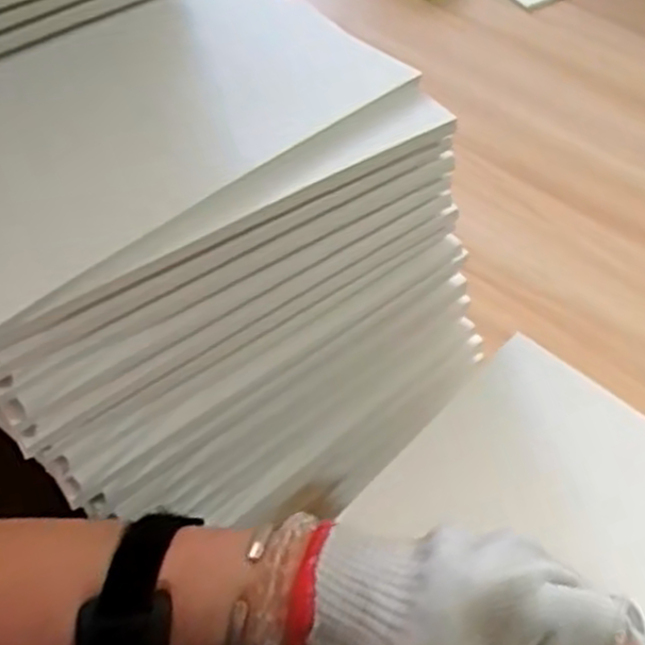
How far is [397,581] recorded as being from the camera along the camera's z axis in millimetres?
343

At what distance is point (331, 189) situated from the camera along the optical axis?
42.5 centimetres

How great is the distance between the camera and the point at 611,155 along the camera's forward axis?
86.1cm

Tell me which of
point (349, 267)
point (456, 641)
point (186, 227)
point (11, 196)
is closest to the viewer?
point (456, 641)

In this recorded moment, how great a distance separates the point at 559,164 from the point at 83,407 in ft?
2.014

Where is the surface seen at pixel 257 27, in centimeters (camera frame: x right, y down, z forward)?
(-4.5, -20.7, 56.1)

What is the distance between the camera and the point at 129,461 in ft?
1.506

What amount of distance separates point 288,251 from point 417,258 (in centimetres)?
9.7

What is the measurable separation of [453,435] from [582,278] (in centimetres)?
37.2

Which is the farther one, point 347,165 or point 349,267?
point 349,267

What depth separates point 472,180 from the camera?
82.6 cm

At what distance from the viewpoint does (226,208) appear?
40.4 cm

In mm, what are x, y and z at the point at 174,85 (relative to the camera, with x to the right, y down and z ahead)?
(-104, -171, 592)

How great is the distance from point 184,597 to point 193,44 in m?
0.376

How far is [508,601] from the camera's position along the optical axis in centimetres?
31.9

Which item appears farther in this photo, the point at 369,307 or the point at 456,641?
the point at 369,307

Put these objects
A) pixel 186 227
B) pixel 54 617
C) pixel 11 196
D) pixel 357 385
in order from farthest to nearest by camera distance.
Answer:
pixel 11 196 > pixel 357 385 > pixel 186 227 > pixel 54 617

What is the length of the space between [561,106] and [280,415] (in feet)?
1.933

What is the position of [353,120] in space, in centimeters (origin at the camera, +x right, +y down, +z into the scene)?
(1.7, -11.0, 43.3)

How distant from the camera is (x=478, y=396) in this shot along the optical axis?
1.495 ft

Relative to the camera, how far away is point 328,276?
469mm

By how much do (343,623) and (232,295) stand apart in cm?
17.3

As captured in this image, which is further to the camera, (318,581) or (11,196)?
(11,196)
